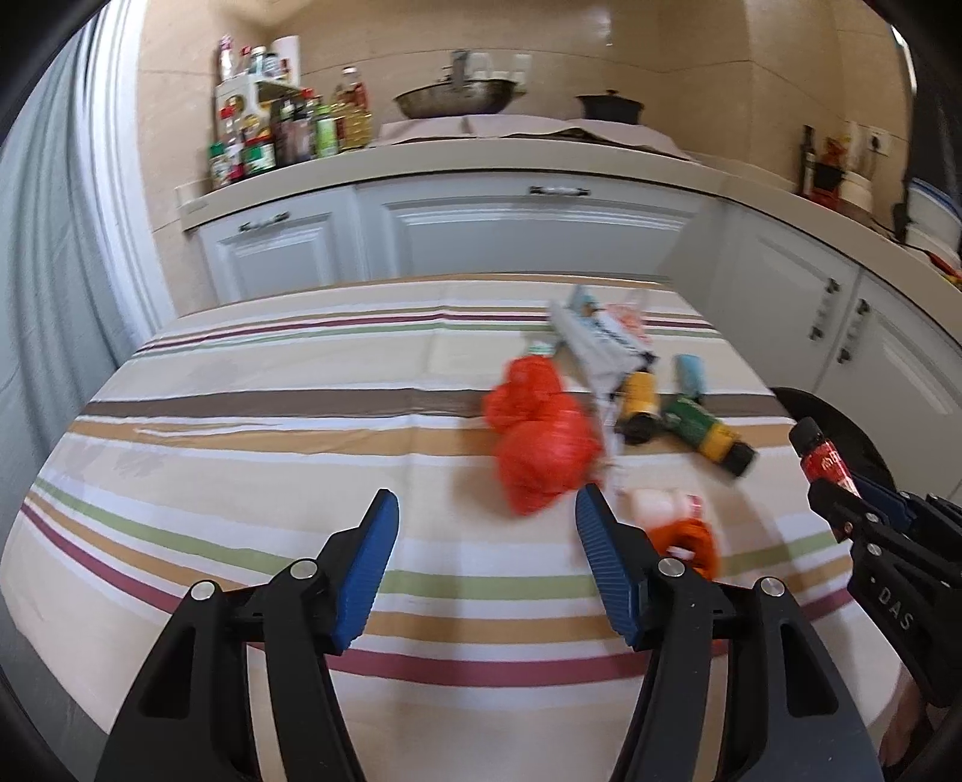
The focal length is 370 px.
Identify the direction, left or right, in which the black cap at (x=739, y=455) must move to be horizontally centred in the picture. left
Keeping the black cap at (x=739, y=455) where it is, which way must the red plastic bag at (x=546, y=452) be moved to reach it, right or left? right
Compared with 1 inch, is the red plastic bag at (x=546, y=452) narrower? no
